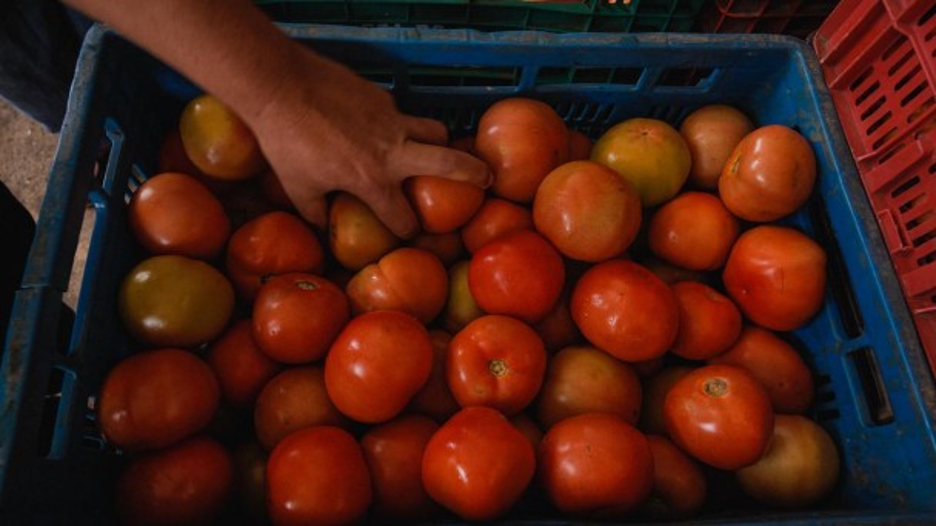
Prompt: How far is pixel 716,417 from the ripe tomato at 156,399 (m)? Reply in plain English.
Response: approx 0.359 m

Prompt: Tell me the distance from the viewpoint to the ripe tomato at 156,399. [m] Reply in plain English.
Response: The depth is 0.505 m.

Prompt: Tell me how far into the scene pixel 481,394 sits, measured from the camera. [m] Reply in plain English.
Response: About 0.532 m from the camera.

